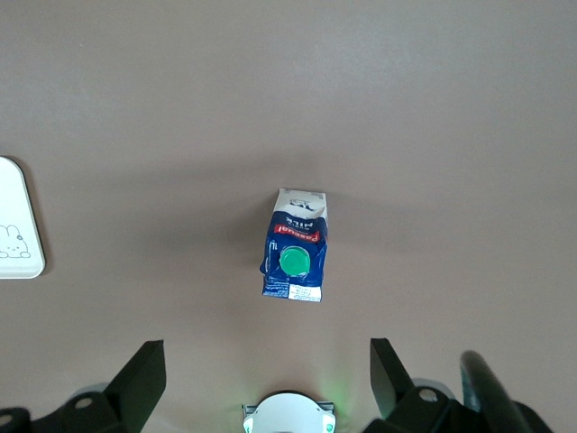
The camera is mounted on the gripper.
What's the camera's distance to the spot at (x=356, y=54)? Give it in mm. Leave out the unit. 500
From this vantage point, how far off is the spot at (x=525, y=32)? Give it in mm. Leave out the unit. 482
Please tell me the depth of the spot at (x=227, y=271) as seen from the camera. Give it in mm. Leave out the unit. 619
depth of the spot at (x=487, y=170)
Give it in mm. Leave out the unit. 544
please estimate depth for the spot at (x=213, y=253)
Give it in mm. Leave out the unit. 609
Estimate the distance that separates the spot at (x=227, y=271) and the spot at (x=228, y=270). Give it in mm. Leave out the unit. 4
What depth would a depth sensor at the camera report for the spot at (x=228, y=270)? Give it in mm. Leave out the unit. 618
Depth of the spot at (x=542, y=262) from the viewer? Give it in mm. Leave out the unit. 589
